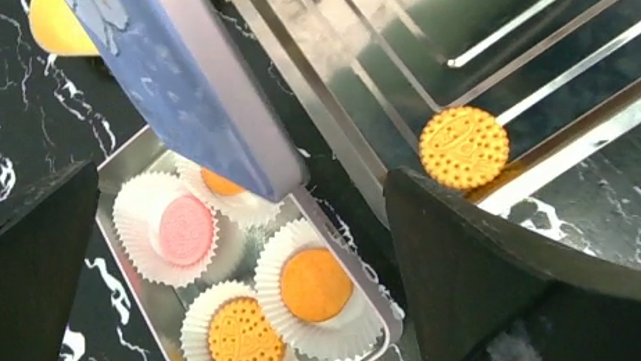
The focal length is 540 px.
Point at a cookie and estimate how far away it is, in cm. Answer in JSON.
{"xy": [464, 145], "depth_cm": 31.1}
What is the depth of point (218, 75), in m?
0.147
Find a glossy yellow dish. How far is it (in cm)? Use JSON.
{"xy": [57, 31], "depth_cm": 44.7}
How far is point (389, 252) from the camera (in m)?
0.323
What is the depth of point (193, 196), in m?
0.358
